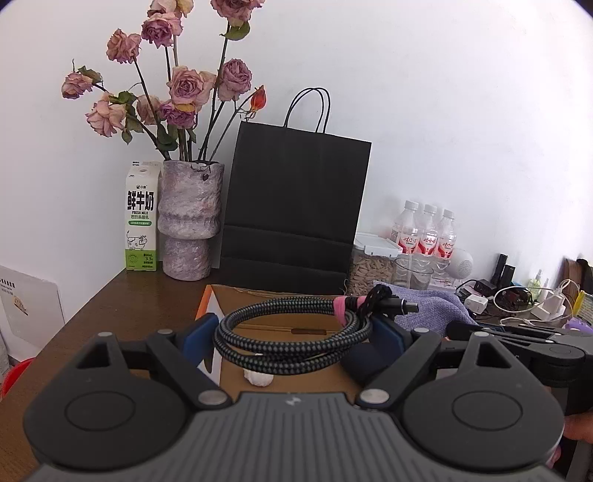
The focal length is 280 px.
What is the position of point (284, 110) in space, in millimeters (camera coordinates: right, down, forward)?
(-21, -307, 563)

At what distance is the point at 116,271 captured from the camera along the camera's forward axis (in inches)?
25.24

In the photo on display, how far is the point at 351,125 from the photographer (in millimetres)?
585

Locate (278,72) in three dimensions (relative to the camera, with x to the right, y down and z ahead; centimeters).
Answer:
(-3.6, -39.8, 53.6)

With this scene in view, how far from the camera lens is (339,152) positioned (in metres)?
0.494

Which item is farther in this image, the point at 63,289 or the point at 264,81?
the point at 63,289

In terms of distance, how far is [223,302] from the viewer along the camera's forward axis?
15.92 inches

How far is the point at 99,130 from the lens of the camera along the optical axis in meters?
0.336

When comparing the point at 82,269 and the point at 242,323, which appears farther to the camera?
the point at 82,269

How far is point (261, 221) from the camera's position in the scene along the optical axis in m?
0.523

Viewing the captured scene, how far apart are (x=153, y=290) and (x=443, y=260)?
67.6cm

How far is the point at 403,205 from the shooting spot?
650mm

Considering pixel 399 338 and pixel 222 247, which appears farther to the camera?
pixel 222 247

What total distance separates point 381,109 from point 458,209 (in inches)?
13.53

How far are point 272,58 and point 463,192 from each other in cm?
60.3

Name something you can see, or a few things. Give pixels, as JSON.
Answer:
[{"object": "coiled braided cable", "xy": [289, 337]}]

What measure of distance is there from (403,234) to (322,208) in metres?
0.225

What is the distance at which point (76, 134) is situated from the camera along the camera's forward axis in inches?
20.53
